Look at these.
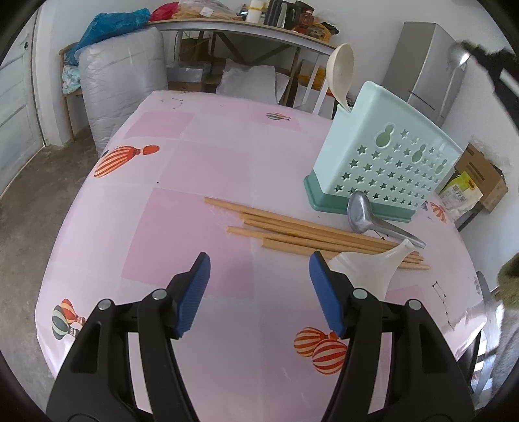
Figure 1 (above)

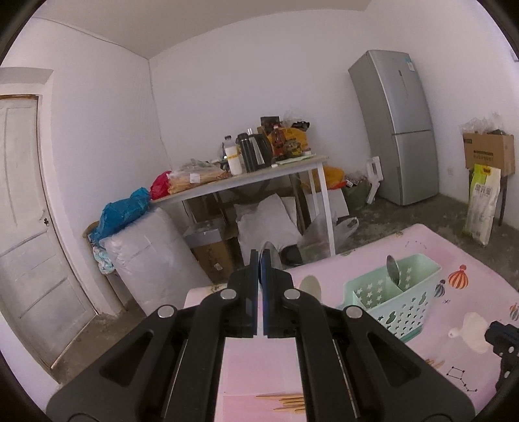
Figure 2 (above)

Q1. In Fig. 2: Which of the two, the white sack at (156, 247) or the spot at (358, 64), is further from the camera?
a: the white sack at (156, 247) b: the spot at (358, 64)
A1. b

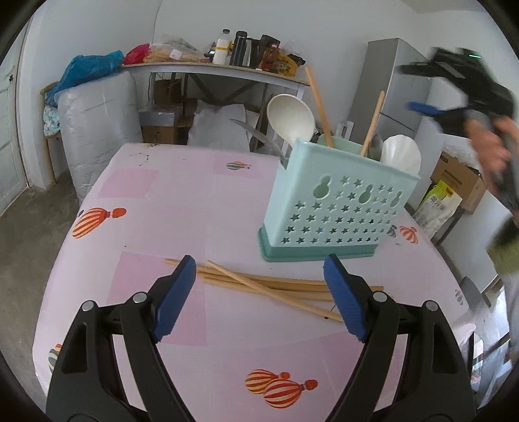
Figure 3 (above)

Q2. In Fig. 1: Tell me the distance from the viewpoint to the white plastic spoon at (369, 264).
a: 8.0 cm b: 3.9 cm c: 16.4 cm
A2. c

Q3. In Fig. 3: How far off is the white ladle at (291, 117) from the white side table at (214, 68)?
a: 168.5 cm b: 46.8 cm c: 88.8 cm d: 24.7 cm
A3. c

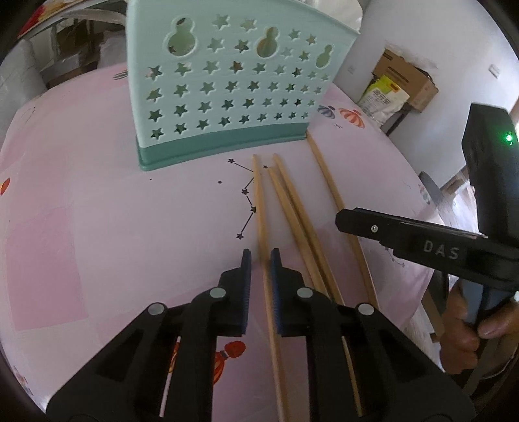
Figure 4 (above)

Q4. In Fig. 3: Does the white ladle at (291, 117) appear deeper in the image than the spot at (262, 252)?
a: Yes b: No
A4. b

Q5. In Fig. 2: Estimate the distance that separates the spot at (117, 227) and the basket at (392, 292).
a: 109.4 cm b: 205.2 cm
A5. a

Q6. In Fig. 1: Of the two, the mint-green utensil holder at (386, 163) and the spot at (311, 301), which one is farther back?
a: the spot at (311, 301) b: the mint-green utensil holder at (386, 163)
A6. b

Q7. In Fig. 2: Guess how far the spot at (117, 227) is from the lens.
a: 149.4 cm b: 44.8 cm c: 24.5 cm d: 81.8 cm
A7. d

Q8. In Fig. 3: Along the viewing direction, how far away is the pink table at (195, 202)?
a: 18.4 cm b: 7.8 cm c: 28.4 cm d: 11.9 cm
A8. c

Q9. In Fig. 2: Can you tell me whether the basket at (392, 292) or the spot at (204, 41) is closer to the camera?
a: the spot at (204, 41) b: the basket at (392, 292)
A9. b

